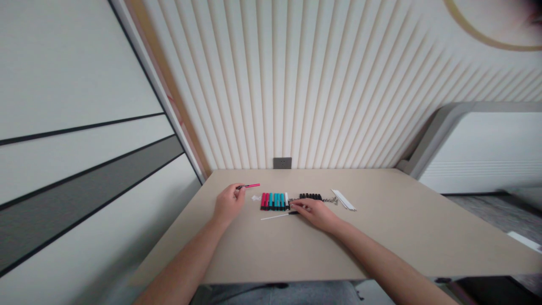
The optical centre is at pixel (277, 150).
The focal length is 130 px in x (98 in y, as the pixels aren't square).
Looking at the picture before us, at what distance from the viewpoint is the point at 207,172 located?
69.0 centimetres

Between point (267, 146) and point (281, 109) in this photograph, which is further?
point (267, 146)

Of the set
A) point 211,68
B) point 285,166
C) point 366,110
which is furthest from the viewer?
point 285,166

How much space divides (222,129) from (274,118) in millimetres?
216

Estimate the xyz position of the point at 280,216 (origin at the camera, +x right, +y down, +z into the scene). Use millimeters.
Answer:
(9, 267, 407)

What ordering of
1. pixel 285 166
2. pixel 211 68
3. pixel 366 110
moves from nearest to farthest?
1. pixel 211 68
2. pixel 366 110
3. pixel 285 166

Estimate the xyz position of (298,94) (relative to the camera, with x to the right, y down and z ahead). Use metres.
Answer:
(0.071, -0.258, 0.466)

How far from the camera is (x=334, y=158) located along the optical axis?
659mm

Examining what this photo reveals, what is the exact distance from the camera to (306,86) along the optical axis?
0.450 meters

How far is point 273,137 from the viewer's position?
1.866 ft

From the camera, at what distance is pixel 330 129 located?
0.558 m

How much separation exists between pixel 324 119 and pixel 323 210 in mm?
415

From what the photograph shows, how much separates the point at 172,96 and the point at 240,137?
0.930 feet

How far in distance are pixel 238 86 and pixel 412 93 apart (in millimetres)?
621

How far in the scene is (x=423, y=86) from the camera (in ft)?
1.549

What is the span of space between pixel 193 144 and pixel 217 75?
14.12 inches

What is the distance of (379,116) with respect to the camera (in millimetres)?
536

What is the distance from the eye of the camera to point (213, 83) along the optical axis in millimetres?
430

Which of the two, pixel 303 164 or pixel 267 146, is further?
pixel 303 164

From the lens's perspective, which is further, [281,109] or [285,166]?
[285,166]

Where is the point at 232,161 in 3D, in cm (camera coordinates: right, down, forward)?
(-21.7, 7.5, 64.3)

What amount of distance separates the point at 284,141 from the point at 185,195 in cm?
51.9

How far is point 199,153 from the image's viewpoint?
24.23 inches
